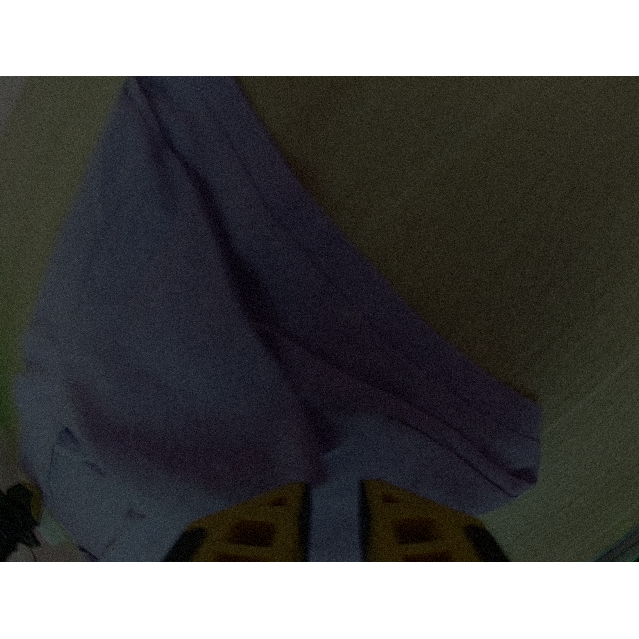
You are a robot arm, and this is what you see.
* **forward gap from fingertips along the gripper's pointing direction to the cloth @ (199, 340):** 0.049 meters
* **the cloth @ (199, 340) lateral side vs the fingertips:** Left
